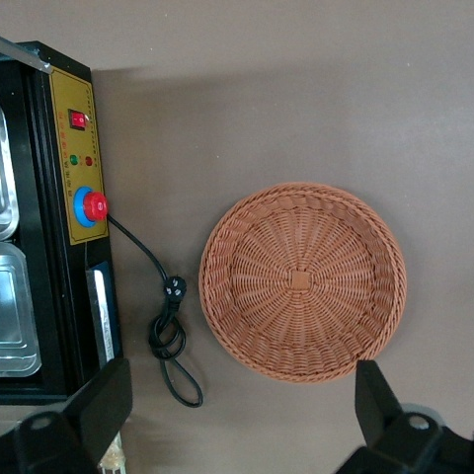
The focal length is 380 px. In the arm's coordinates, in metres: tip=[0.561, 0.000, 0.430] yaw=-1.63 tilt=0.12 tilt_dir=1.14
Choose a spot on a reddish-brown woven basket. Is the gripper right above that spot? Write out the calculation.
Reddish-brown woven basket: pixel (302, 281)
Where the gripper would land: (297, 244)
Error right in the image ≈ 0.007 m
Error up in the image ≈ -0.057 m
Image right, in the arm's axes = (cos(yaw), sin(yaw)) = (cos(-1.63), sin(-1.63)) = (-0.059, -0.998)
Image up, in the arm's axes = (-sin(yaw), cos(yaw)) = (0.998, -0.059)
Move = error right × image right + error up × image up = 0.007 × (-0.059, -0.998) + (-0.057) × (0.998, -0.059) = (-0.057, -0.004) m
Target = tip + move = (0.561, 0.000) + (-0.057, -0.004) = (0.504, -0.004) m
Distance to move = √((-0.057)² + (-0.004)²) = 0.057 m
Lined up (within 0.02 m)? 0.057 ≥ 0.02, so no
